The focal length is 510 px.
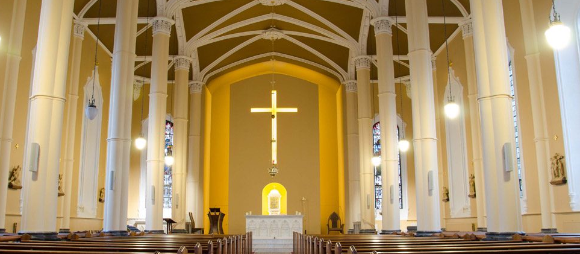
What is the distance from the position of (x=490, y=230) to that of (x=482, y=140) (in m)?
1.52

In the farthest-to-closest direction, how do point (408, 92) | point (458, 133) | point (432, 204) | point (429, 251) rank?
point (408, 92) → point (458, 133) → point (432, 204) → point (429, 251)

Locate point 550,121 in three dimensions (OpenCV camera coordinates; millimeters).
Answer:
(6397, -133, 12560)

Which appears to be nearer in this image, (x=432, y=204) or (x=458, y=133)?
(x=432, y=204)

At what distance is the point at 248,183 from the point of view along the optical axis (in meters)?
27.3

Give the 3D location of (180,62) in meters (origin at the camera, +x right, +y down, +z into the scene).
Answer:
(-4.44, -2.63, 20.93)

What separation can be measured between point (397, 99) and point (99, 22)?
46.9 ft

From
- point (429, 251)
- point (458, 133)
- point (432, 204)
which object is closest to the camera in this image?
point (429, 251)

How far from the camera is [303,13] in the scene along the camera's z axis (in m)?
21.2

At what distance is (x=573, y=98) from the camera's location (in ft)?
40.6

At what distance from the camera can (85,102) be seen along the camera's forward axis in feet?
60.7

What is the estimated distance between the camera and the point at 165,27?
17293 millimetres

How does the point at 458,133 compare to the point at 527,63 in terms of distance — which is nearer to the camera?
the point at 527,63

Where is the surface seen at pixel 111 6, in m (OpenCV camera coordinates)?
(-6.13, -4.11, 17.62)

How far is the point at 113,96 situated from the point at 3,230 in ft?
13.2

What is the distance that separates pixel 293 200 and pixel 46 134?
1899cm

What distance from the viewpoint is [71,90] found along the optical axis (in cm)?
1650

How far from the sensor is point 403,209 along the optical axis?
23749 mm

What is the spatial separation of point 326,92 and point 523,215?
15885 mm

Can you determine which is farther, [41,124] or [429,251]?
[41,124]

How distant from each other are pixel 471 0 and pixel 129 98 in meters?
8.62

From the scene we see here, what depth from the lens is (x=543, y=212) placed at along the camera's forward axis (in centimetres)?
1251

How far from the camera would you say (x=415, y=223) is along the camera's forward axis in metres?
23.1
